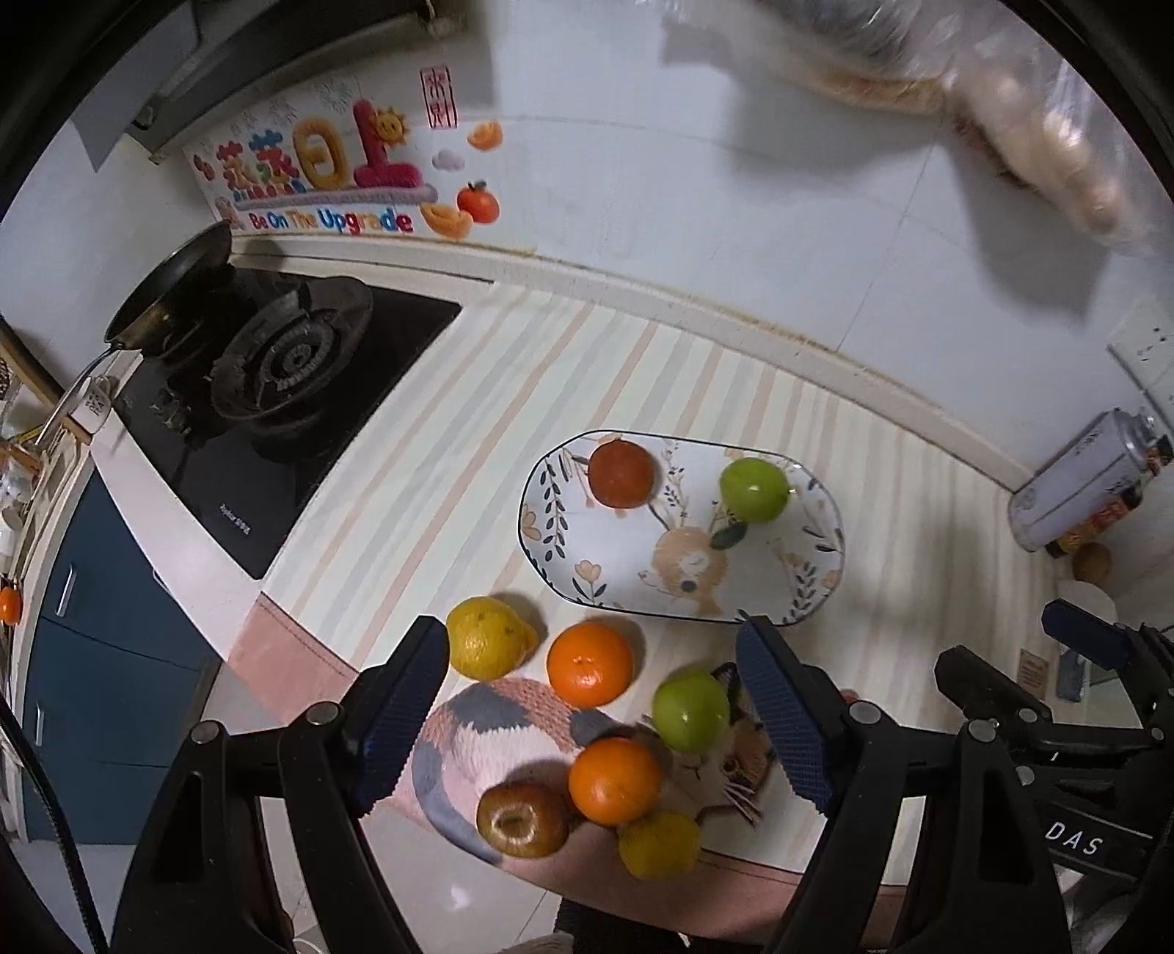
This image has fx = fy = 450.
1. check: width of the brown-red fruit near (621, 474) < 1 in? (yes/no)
No.
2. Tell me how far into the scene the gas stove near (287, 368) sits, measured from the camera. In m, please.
0.460 m.
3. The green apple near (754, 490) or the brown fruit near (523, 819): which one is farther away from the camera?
The green apple.
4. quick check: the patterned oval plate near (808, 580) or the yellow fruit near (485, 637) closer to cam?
The yellow fruit.
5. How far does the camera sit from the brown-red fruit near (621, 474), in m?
0.345 m.
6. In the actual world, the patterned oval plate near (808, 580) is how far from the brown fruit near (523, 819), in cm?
28.8 cm.
